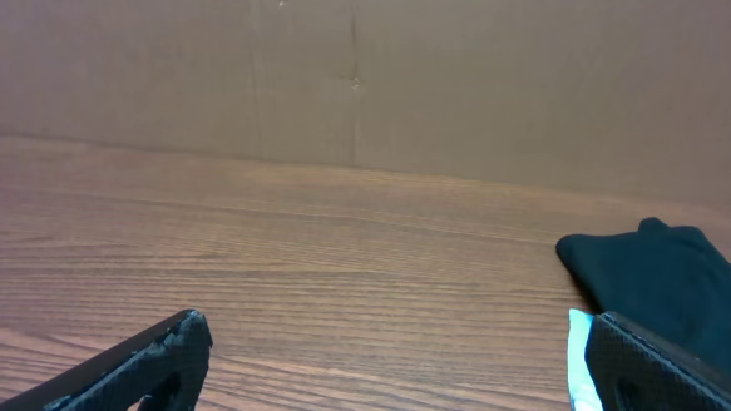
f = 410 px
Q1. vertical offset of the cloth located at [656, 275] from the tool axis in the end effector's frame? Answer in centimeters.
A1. Move 16.4 centimeters down.

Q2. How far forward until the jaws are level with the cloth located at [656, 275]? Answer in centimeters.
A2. Approximately 23.9 centimeters.

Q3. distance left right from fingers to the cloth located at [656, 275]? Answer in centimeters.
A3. That's 24.1 centimeters to the right.

